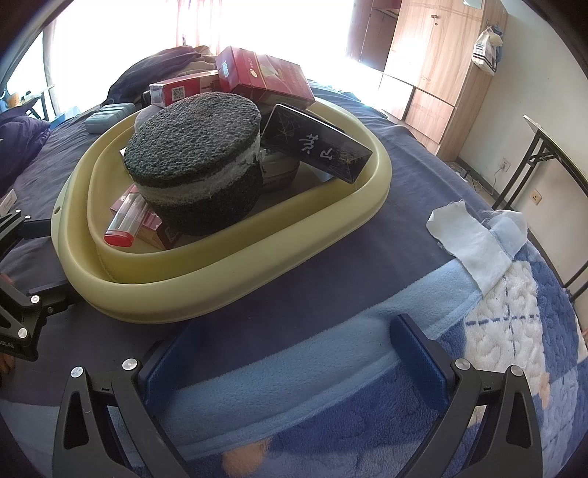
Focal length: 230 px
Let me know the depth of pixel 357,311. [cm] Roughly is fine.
That's 14 cm.
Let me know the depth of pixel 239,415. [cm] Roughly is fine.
That's 10 cm.
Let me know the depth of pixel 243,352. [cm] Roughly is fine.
That's 12 cm.
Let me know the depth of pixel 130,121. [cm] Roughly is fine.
That's 16 cm.
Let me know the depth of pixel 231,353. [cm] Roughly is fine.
That's 12 cm.
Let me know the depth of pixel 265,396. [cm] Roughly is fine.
That's 11 cm.
